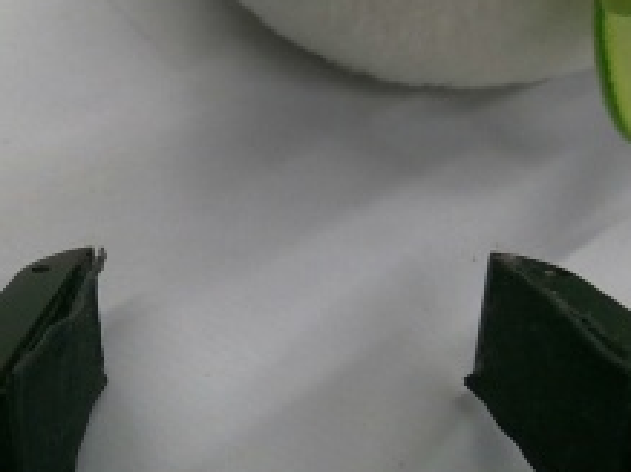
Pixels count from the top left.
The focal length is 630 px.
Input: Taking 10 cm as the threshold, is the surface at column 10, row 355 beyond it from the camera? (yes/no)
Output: no
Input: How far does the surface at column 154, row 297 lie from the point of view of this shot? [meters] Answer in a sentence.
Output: The range from the camera to the surface at column 154, row 297 is 0.113 m.
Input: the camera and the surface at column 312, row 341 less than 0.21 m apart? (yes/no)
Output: yes
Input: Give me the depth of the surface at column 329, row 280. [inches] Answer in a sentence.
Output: From the viewpoint of this photo, the surface at column 329, row 280 is 4.8 in away.
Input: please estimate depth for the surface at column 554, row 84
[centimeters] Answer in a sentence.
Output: The surface at column 554, row 84 has a depth from the camera of 16.0 cm.
